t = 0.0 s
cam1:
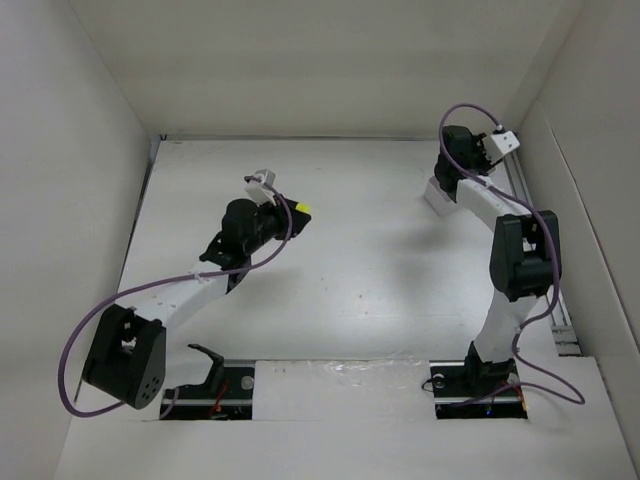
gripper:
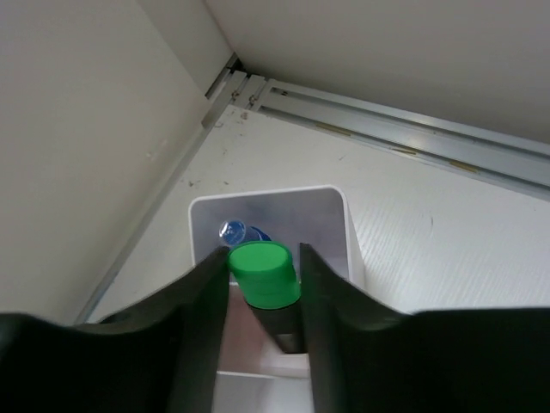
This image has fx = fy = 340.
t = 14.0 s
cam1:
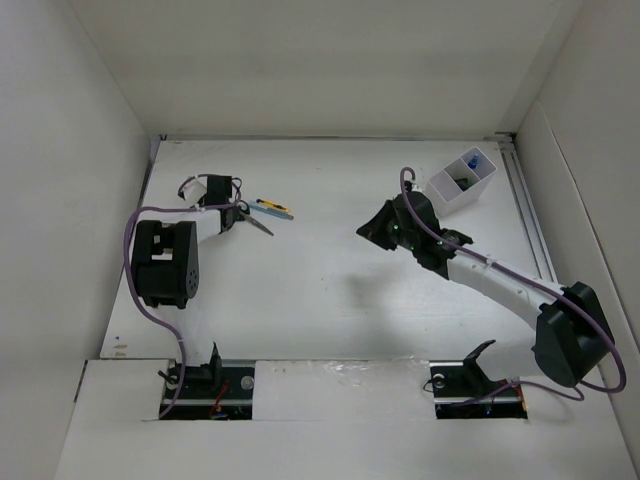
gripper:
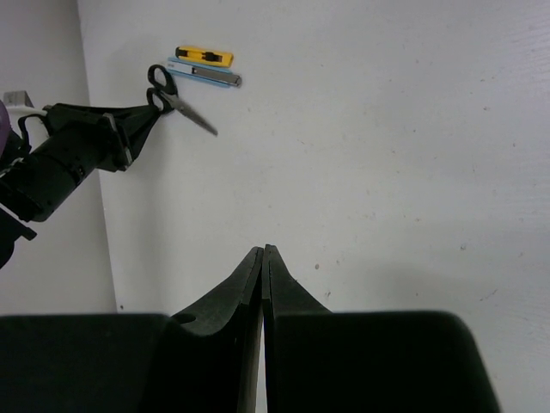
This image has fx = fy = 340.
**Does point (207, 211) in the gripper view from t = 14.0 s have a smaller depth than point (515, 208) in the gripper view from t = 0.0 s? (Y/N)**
N

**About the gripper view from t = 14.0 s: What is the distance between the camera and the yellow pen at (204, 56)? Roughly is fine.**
0.38 m

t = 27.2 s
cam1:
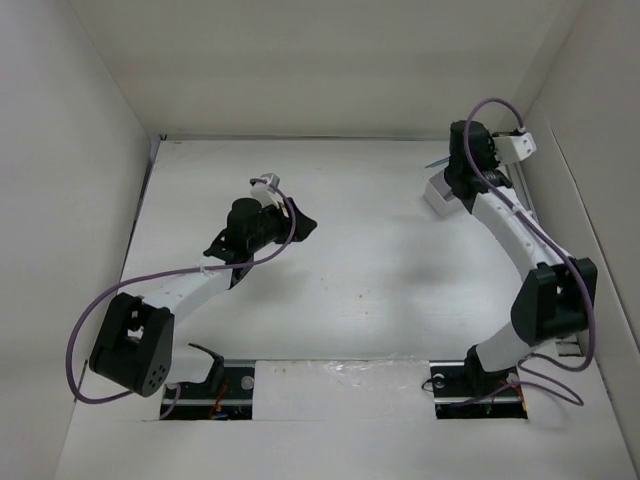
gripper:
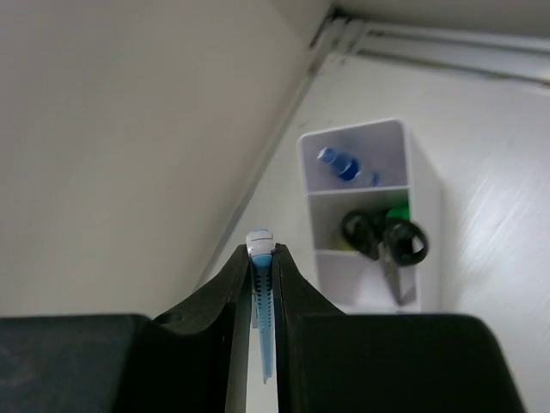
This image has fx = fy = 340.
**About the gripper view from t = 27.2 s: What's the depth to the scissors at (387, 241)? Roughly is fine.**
0.26 m

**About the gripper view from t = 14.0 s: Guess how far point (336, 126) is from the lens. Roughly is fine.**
0.28 m

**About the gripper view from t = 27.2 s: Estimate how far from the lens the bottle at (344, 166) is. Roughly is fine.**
0.29 m

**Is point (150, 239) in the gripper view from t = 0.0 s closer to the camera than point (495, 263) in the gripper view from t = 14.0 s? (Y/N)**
N

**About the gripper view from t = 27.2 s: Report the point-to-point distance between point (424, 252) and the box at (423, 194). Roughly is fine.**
0.06 m

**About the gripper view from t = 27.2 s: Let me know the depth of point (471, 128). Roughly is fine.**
0.34 m

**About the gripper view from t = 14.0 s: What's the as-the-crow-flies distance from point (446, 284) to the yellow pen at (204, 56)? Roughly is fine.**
0.33 m

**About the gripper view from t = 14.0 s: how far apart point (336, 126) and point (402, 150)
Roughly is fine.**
0.06 m

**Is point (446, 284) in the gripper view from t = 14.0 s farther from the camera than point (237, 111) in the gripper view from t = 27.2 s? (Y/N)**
N

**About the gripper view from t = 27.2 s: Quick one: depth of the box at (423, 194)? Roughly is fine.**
0.28 m

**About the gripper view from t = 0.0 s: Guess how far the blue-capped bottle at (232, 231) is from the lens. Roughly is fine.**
0.19 m

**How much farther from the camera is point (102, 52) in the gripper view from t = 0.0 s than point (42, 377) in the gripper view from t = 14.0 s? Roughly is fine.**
0.27 m

